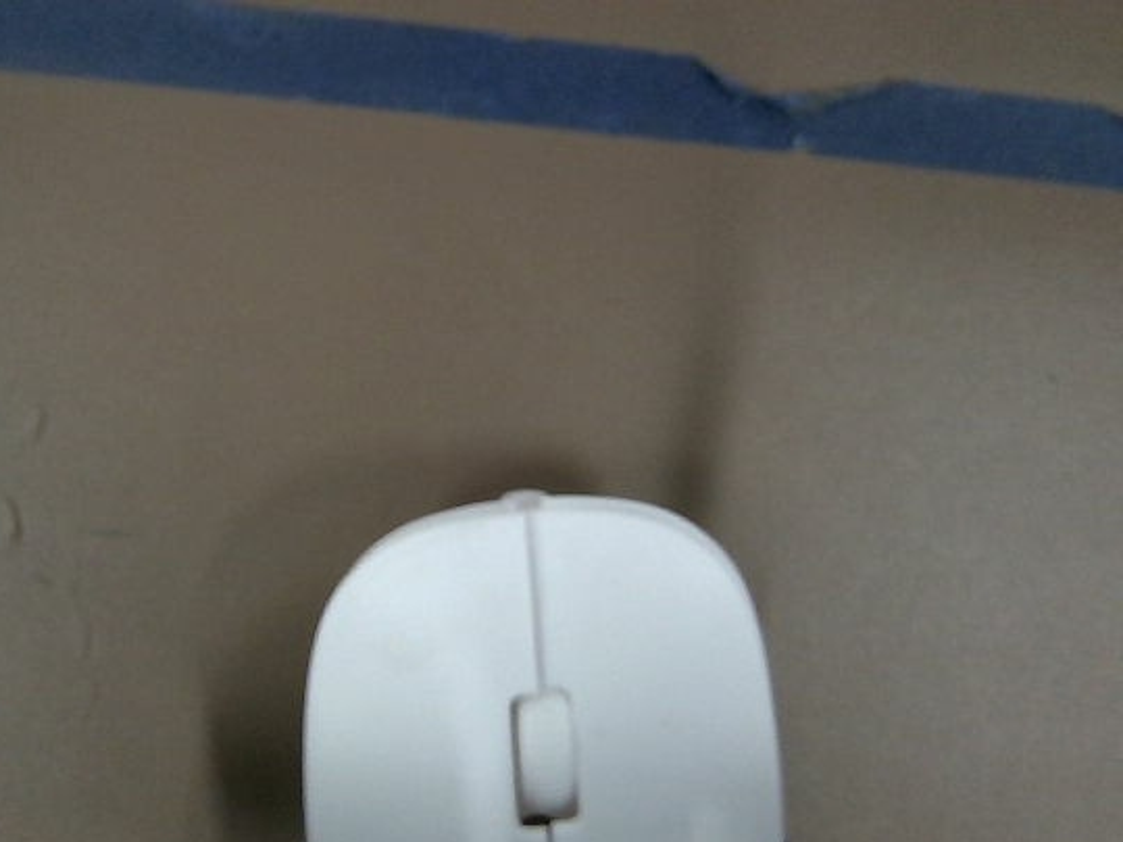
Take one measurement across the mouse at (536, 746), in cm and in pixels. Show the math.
Actual size ≈ 5.8 cm
Opposite edges: (305, 746), (776, 746)
Size in the image = 776 − 305 = 471 px
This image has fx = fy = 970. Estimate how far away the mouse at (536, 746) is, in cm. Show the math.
Depth = focal length × actual size ÷ size in the image = 970 × 5.8 ÷ 471 = 11.9 cm
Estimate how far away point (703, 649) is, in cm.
11.9
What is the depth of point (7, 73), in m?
0.11
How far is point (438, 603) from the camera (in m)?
0.12
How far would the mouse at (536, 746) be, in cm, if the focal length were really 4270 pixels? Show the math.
Depth = focal length × actual size ÷ size in the image = 4270 × 5.8 ÷ 471 = 52.6 cm
